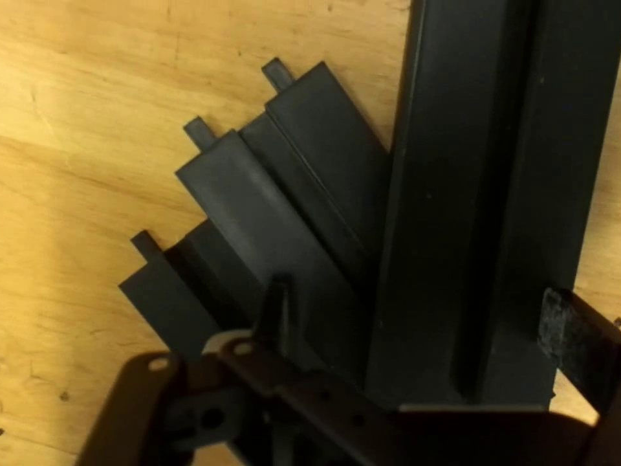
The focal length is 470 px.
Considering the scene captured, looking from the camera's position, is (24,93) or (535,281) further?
(24,93)

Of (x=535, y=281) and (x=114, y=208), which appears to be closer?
(x=535, y=281)

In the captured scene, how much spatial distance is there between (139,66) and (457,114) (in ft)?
0.40

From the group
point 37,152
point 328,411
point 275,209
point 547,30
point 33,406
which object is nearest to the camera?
point 328,411

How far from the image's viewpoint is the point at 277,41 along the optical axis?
6.91 inches

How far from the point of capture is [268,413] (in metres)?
0.10

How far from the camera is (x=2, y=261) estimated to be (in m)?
0.22

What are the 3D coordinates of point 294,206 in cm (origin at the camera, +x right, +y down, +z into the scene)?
(-0.6, -1.0, 18.2)

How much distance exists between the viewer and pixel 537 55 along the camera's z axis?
144mm

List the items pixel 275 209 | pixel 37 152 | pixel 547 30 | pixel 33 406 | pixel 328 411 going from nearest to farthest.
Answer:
pixel 328 411 → pixel 547 30 → pixel 275 209 → pixel 37 152 → pixel 33 406

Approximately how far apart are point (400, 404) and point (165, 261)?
106mm

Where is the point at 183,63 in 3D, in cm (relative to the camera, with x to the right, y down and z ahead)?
(-4.8, -6.5, 18.3)

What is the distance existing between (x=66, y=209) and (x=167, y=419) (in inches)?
5.60

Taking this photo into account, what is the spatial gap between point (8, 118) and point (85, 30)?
0.05 meters

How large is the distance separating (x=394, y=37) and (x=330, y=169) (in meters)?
0.05

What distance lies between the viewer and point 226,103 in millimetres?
185

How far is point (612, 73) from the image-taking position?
14.6cm

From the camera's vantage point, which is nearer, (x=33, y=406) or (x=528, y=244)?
(x=528, y=244)

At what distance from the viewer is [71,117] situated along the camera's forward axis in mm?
197

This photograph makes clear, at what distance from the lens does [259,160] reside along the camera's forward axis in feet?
0.59

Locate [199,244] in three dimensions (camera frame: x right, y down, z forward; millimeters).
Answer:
(-45, 5, 193)

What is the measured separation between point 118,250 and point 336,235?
0.10m

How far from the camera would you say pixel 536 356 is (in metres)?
0.16
